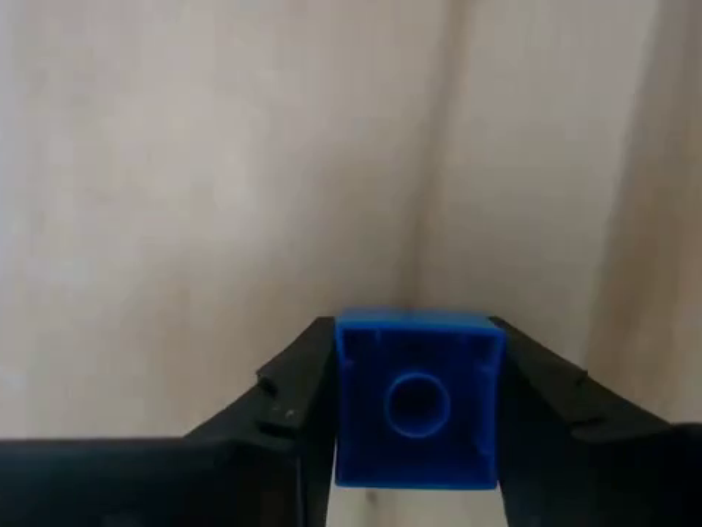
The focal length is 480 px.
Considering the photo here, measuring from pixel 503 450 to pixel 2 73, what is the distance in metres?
0.13

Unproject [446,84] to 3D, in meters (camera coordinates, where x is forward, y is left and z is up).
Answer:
(0.106, -0.022, 0.040)

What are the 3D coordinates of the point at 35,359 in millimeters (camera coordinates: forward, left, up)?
(112, 75, -23)

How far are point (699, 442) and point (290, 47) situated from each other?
100 mm

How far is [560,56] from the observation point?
0.347 feet

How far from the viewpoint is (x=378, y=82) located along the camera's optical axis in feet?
0.35

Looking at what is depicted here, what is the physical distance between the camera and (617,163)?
10.9 cm

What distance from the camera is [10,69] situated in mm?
104

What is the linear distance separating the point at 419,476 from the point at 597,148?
0.272ft

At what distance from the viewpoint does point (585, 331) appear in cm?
11.4

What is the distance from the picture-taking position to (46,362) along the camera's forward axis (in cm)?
11.2

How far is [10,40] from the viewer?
10.3cm

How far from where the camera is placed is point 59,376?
11.3cm

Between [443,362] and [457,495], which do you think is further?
[457,495]

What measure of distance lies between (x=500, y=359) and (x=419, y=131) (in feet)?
0.17
